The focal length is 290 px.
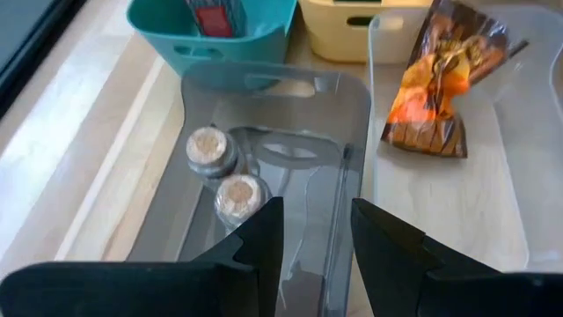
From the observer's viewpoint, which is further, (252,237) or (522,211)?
(522,211)

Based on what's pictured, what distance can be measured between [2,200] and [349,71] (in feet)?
1.22

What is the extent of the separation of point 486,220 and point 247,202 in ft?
0.63

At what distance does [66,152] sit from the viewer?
294 millimetres

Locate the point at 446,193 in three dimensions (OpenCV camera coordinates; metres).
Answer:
(0.138, 0.027, 0.240)

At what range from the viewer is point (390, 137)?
0.24m

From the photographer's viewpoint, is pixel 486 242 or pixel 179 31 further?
pixel 179 31

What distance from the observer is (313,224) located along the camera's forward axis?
0.24 metres

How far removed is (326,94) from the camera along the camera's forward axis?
0.741 ft

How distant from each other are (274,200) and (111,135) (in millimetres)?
270

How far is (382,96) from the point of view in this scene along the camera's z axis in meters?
0.29

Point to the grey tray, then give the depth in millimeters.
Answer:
(347, 133), 262 millimeters

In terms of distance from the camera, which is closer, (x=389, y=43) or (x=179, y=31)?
(x=389, y=43)

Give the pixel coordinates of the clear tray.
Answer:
[518,210]

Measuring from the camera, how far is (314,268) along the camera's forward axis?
0.739ft

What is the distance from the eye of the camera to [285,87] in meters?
0.24

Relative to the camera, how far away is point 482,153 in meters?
0.25

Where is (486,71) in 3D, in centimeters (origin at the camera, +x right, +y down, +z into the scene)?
(16.4, -7.2, 22.8)

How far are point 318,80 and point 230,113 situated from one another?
10.1 cm
